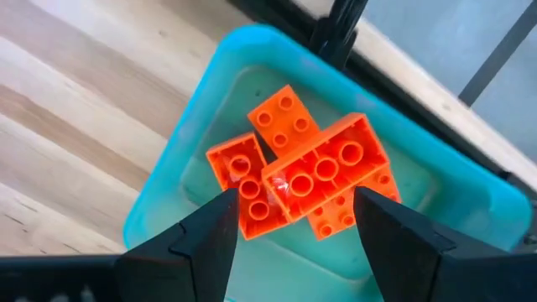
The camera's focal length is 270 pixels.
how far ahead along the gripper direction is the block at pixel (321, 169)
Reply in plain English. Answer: Roughly 1.8 in ahead of the tips.
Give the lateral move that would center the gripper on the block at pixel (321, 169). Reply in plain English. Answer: 0.7 in right, roughly.
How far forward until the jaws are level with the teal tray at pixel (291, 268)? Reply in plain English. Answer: Around 2.9 in forward.
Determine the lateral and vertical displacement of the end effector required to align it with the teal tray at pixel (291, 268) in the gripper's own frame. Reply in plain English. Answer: You'd move 0.1 in right and 4.2 in down.
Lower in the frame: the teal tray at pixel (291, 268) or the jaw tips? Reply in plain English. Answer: In the frame, the teal tray at pixel (291, 268) appears lower than the jaw tips.
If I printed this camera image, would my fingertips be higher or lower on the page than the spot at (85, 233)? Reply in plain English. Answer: The fingertips are higher in the camera image.
